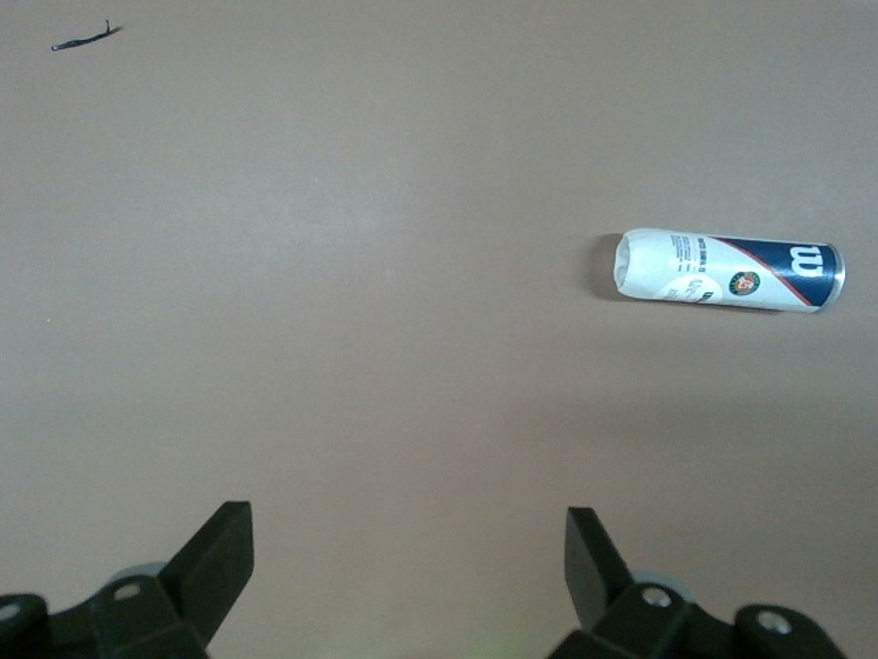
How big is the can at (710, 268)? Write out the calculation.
Physical size: about 22.5 cm
Edges: (616, 261), (843, 280)
Size in pixels = sqrt((843 - 616)^2 + (280 - 261)^2) = 228 px
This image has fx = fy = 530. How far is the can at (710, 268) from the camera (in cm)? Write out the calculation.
Depth = focal length * physical size / size in pixels = 530 * 22.5 / 228 = 52.3 cm
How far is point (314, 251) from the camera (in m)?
0.632
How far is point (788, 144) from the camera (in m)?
0.591
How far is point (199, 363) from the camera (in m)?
0.657
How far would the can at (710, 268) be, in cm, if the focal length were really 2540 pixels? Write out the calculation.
Depth = focal length * physical size / size in pixels = 2540 * 22.5 / 228 = 250.7 cm
